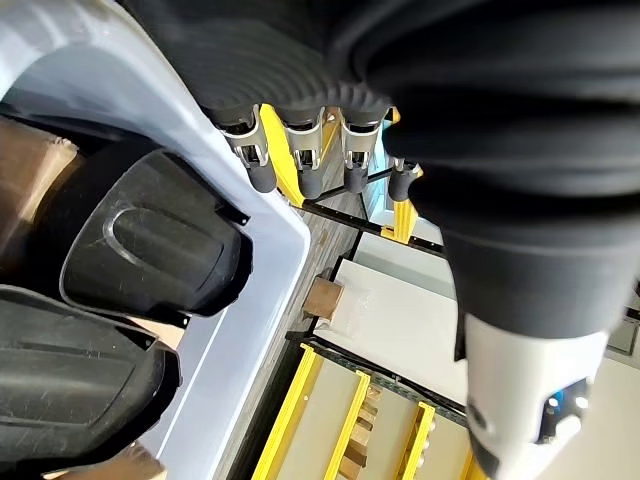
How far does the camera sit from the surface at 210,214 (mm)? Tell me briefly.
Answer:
The camera sees the surface at 210,214 at a depth of 344 millimetres.
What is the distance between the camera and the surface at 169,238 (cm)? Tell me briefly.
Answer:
The camera sees the surface at 169,238 at a depth of 30.8 centimetres.
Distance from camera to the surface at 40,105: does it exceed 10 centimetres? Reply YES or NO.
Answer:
YES.
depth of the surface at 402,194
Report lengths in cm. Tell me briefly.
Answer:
From the lens, the surface at 402,194 is about 16.4 centimetres away.
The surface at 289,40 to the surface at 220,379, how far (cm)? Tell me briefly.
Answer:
The Euclidean distance from the surface at 289,40 to the surface at 220,379 measures 45.6 centimetres.
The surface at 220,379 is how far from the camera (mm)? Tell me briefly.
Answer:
The surface at 220,379 appears at a camera distance of 443 millimetres.
